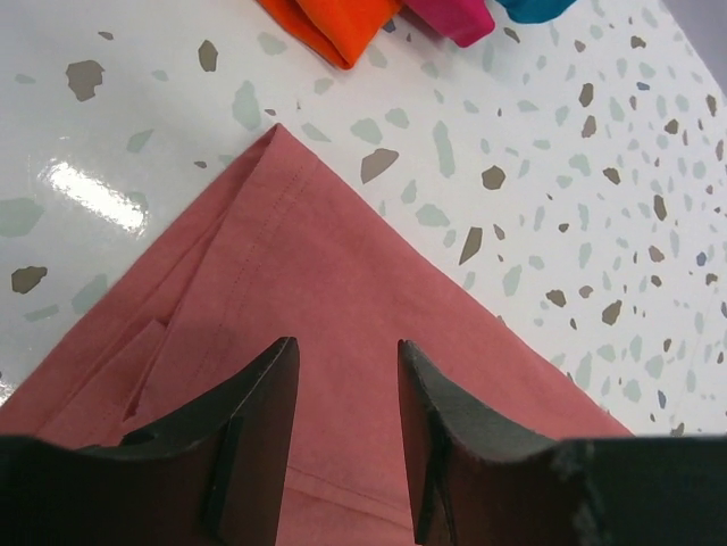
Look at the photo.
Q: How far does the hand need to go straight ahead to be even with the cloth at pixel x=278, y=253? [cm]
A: The cloth at pixel x=278, y=253 is 6.3 cm ahead.
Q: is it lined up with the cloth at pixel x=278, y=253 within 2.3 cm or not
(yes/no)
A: No
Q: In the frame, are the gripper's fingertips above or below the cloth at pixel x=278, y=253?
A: In the frame, the gripper's fingertips are below the cloth at pixel x=278, y=253.
